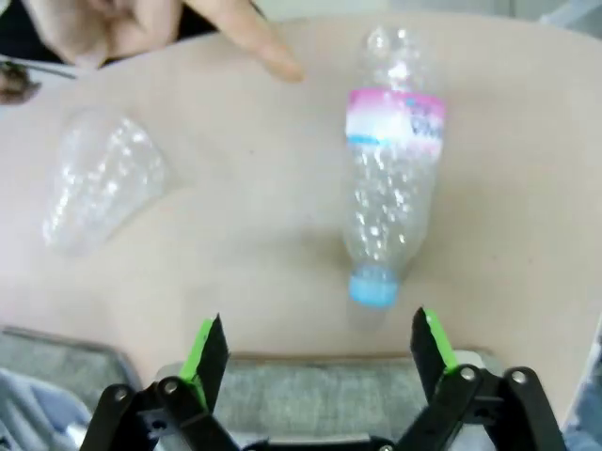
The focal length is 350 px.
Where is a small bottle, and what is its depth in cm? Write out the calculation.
Position in the image: (390, 188)
Opposite edges: (348, 166), (438, 167)
Size in the image = sqrt((438 - 348)^2 + (167 - 166)^2) = 90 px
Real size: about 5.3 cm
Depth = focal length * real size / size in the image = 350 * 5.3 / 90 = 20.6 cm
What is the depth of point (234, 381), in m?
0.251
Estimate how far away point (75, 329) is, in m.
0.317
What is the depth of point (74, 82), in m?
0.251
